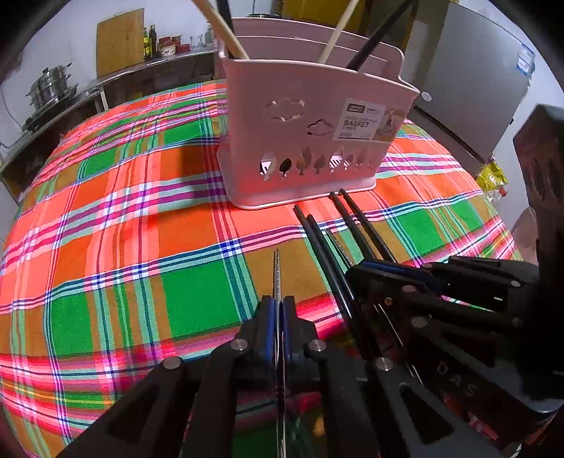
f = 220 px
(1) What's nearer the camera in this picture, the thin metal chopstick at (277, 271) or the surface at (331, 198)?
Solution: the thin metal chopstick at (277, 271)
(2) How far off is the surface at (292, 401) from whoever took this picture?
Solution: 97 millimetres
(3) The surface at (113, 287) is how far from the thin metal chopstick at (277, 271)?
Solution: 115 millimetres
